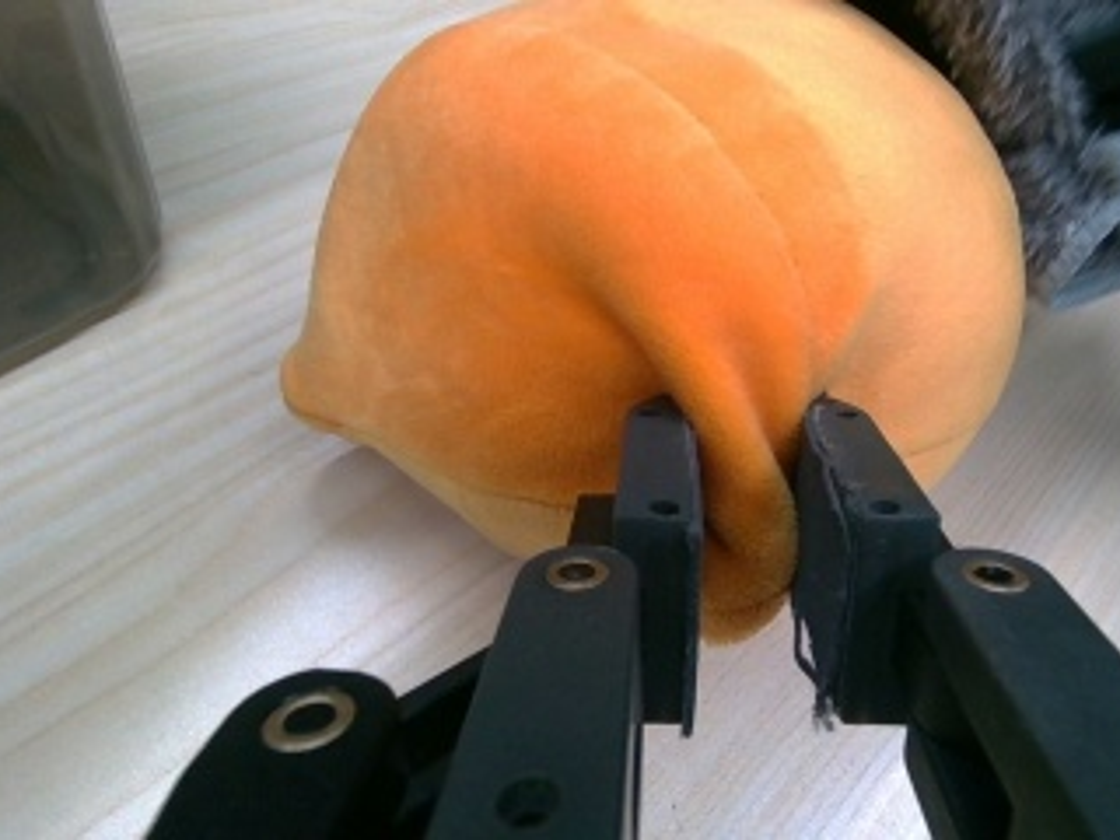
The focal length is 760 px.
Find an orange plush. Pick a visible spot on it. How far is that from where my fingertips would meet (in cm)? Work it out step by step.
Where the fingertips would meet: at (744, 463), depth ≈ 11.2 cm
Orange plush: at (635, 225), depth ≈ 8.7 cm
Ahead = object depth − fingertip depth = 8.7 − 11.2 = -2.5 cm
Right of the fingertips ≈ -1.5 cm
Down from the fingertips ≈ -2.9 cm
Straight-line distance = √(ahead² + right² + down²) = √((-2.5)² + (-1.5)² + (-2.9)²) = 4.1 cm
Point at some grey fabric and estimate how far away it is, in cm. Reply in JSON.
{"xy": [1037, 120], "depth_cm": 14.6}
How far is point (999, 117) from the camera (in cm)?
14.7
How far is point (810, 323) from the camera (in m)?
0.092
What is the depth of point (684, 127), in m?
0.087
